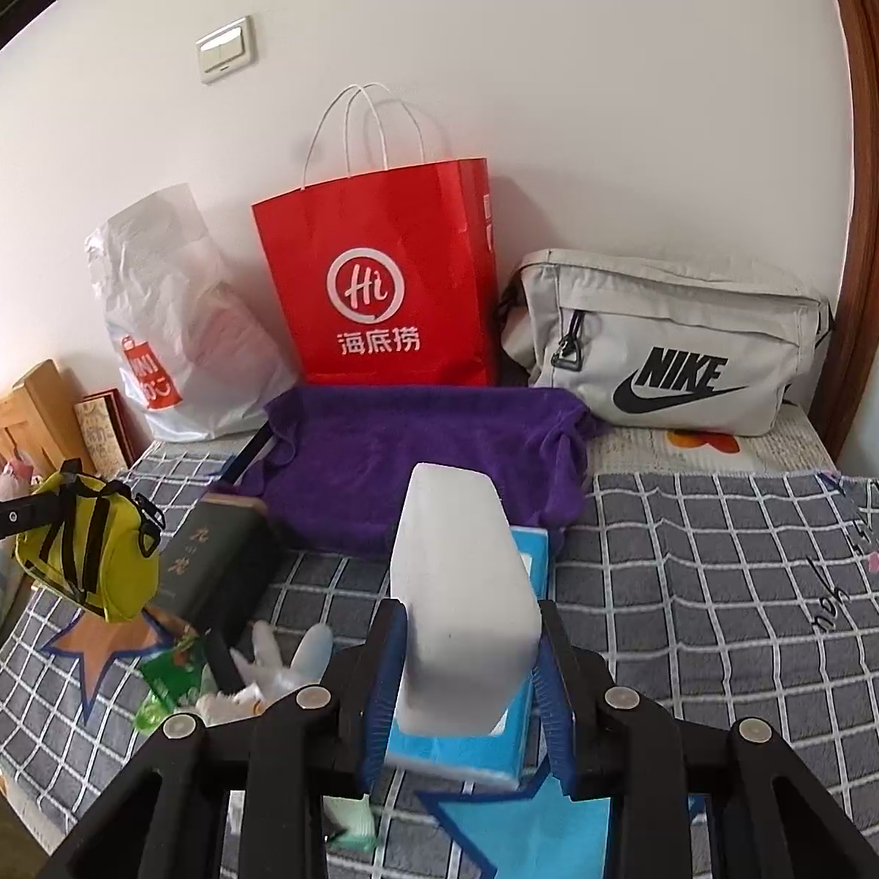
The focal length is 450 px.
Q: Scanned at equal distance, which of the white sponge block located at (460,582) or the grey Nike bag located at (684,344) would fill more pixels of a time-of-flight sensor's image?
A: the grey Nike bag
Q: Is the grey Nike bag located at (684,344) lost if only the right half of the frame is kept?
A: no
